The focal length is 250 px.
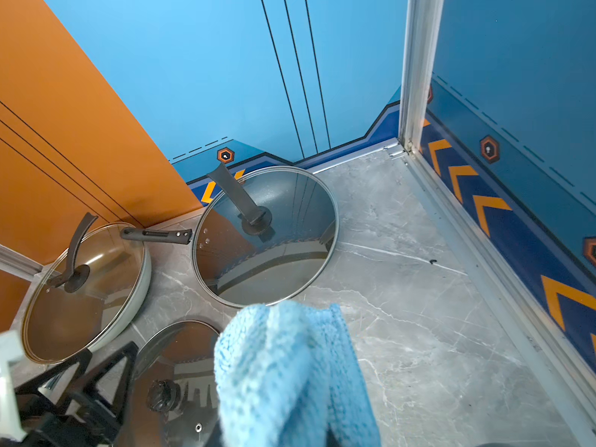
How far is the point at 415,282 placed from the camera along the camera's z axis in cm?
47.4

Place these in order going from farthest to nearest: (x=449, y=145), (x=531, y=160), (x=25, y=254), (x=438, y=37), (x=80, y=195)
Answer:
(x=25, y=254), (x=80, y=195), (x=449, y=145), (x=438, y=37), (x=531, y=160)

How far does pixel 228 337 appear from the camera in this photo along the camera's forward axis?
0.096 m

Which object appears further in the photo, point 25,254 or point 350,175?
point 25,254

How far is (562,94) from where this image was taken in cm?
32.7

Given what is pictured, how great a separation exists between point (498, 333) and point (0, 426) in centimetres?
59.0

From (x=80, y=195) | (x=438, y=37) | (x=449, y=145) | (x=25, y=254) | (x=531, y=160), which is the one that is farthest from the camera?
(x=25, y=254)

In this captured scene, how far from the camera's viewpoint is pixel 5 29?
1.180ft

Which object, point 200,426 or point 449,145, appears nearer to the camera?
point 200,426

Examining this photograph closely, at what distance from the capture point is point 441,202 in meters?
0.581

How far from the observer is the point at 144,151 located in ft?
1.867

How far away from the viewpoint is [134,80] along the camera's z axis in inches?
18.05

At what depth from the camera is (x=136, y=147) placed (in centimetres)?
55.6

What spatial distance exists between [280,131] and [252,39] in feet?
0.639

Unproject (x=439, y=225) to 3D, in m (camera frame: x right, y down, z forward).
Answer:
(0.272, 0.002, 0.526)

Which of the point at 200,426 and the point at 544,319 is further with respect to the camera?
the point at 544,319

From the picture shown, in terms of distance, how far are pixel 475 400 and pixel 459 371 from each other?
1.30 inches

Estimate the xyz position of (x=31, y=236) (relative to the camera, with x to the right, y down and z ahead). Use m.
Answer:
(-0.787, 0.036, 0.669)

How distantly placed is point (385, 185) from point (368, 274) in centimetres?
21.0

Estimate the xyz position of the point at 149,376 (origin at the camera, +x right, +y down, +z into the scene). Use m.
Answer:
(-0.296, 0.283, 0.478)

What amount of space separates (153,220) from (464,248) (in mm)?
781

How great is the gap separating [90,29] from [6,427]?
20.42 inches

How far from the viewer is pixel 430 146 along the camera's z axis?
0.640 m
